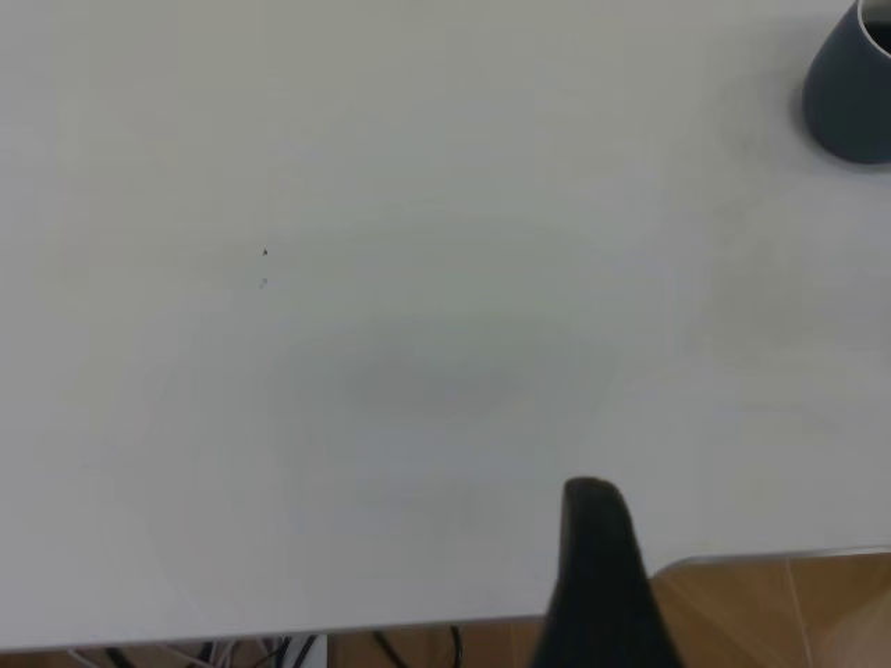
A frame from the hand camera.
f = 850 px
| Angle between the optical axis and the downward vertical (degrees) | 26 |
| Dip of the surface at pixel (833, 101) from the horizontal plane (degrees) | 89 |
